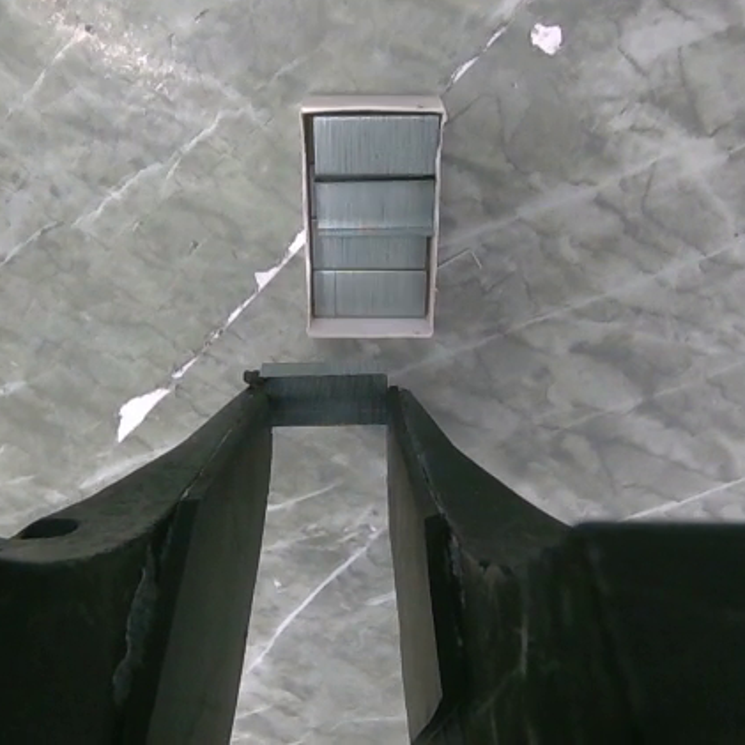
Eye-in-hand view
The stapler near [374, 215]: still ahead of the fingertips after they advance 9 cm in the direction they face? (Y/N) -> N
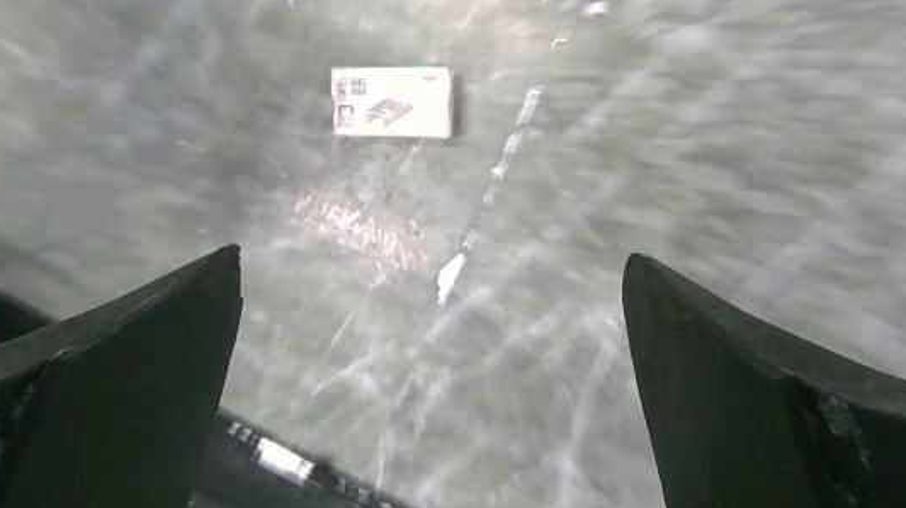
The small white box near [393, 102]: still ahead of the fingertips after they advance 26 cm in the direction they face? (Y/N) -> N
